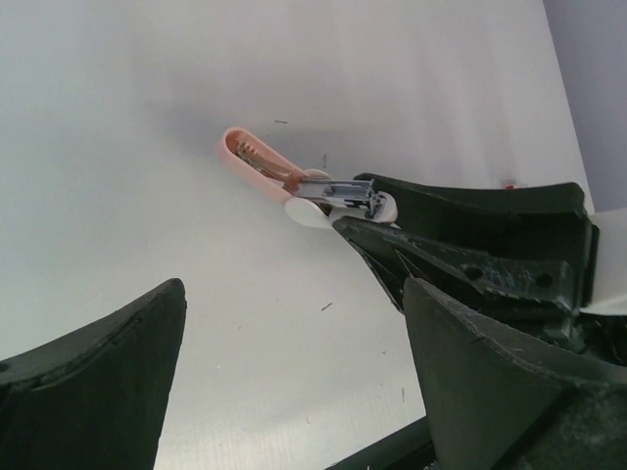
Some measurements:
Looking at this photo, what's the depth of the point at <487, 230>?
Answer:
23.8 cm
Could you estimate how far the point at <593, 257> is from the camera?
Answer:
21.7 cm
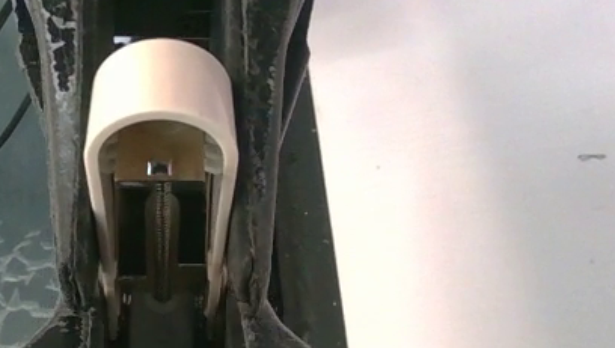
Looking at this photo, what's the depth of the point at <569, 158>?
Answer:
37.4 cm
Could you estimate how far the point at <240, 106> is from the camera?
Answer:
10.3 cm
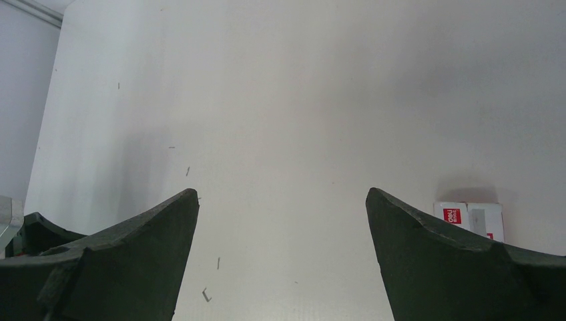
Looking at this photo, what's the depth of the point at <404, 190>?
Answer:
22.1 cm
Could you estimate how far the point at <381, 178> is from the camera?
Answer:
23.2 cm
